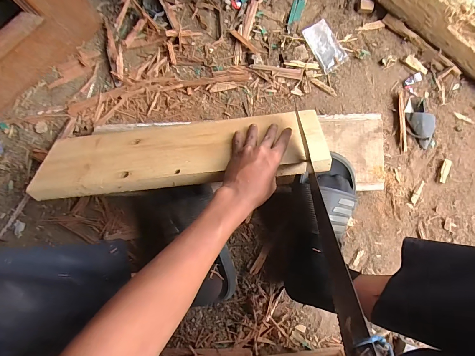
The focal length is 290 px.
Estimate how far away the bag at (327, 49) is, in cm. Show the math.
Edge pixels: (312, 25), (337, 66)
True size ≈ 10.0 cm
Size in the image = √((337 − 312)² + (66 − 25)²) = 48 px
Distance = focal length × true size ÷ size in the image = 290 × 10.0 ÷ 48 = 60.4 cm
